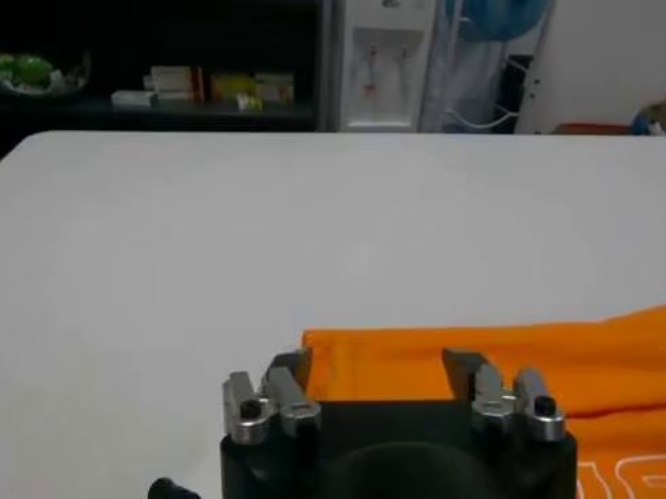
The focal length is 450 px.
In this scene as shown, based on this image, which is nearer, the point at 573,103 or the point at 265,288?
the point at 265,288

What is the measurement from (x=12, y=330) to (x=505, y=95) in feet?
6.31

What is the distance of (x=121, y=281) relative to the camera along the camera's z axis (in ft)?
1.15

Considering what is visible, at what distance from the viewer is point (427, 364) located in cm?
29.1

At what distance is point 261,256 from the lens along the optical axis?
0.38 meters

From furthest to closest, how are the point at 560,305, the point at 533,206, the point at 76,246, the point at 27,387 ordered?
the point at 533,206, the point at 76,246, the point at 560,305, the point at 27,387

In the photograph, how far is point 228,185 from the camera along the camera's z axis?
0.48 m

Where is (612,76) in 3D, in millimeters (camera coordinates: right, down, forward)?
(1272, -786, 1962)

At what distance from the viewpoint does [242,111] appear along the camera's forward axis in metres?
1.59

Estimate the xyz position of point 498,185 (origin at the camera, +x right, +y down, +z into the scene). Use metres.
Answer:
(0.194, -0.075, 0.513)

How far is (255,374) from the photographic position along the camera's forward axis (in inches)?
11.13

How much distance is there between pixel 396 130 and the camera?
1.62 meters

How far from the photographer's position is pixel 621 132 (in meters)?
2.06

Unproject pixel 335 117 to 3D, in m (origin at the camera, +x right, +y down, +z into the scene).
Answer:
(0.012, -0.474, 1.619)

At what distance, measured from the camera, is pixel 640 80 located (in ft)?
6.52

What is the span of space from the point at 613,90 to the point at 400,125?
1.16 meters

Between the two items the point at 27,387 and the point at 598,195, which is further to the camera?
the point at 598,195

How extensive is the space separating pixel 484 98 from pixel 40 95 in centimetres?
168.9

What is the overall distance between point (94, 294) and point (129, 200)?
0.14 metres

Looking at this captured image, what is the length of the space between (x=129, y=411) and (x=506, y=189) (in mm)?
434

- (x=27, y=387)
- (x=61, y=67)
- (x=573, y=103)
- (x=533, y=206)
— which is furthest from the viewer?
(x=573, y=103)

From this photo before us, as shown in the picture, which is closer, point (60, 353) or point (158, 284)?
point (60, 353)

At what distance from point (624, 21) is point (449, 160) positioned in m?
1.88
